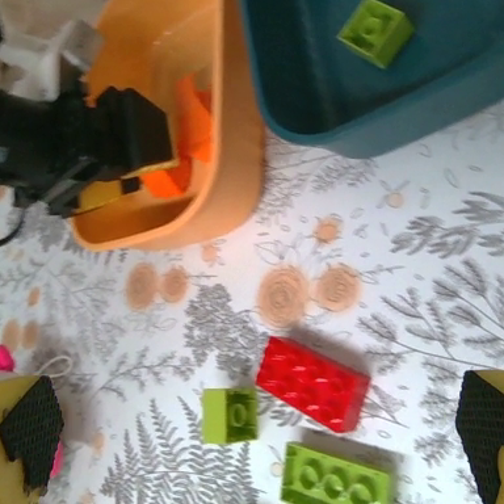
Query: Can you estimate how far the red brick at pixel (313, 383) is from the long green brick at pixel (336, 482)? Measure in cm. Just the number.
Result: 5.3
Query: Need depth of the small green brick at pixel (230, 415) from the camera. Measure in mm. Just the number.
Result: 311
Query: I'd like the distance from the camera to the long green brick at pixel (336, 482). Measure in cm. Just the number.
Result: 27.7
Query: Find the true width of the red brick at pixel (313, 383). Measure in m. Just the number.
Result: 0.035
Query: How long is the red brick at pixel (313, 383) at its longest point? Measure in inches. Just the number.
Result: 2.6
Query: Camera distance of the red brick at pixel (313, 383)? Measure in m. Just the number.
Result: 0.288
